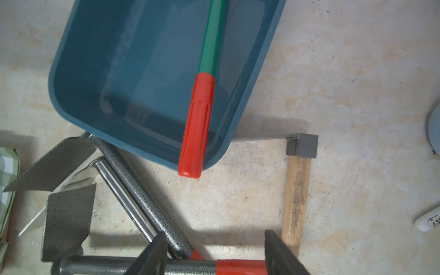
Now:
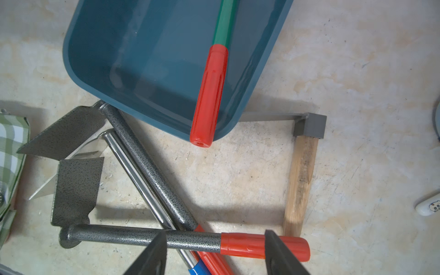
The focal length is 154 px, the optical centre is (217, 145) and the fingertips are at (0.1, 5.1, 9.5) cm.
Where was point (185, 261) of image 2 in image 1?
out of view
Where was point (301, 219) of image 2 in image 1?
[297, 241]
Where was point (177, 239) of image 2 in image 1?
[172, 269]
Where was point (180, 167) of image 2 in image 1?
[174, 190]
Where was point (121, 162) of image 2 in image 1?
[112, 190]
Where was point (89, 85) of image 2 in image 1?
[75, 118]
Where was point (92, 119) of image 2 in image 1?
[81, 148]
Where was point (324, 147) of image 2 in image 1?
[318, 164]
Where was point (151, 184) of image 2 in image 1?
[144, 211]
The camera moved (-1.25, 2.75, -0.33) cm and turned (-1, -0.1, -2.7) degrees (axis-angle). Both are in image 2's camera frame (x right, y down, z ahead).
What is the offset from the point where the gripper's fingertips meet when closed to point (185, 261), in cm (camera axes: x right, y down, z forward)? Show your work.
In image 1: out of view, so can't triangulate
Depth ≈ 23.2 cm
Right of the camera ≈ -4.7 cm
Down from the camera ≈ 16.2 cm
From the fingertips = (right, down, depth) - fingertips = (-4.7, 16.2, 23.2) - (0.1, 5.1, 9.5) = (-4.8, 11.1, 13.7) cm
Between the fingers? no
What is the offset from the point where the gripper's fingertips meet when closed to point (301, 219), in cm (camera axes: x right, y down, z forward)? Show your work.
In image 1: (297, 241)
Lens distortion: small
Corrected for the turn = (297, 241) rotated by (1, 0.1, 2.7) degrees = (292, 241)
Disparity in y = 241 - 219 = 22 px
Pixels from centre = 241 - 145 = 96 px
Depth = (focal length · move down - pixels from centre · move ahead) / disparity = (154 · 2.75 - 96 · (-0.33)) / 22 = (423.5 - (-31.68)) / 22 = 455.18 / 22 = 20.7 cm
Right of the camera ≈ 11.3 cm
Down from the camera ≈ 9.1 cm
From the fingertips = (right, down, depth) - fingertips = (11.3, 9.1, 20.7) - (0.1, 5.1, 9.5) = (11.2, 4.0, 11.2) cm
Between the fingers? no
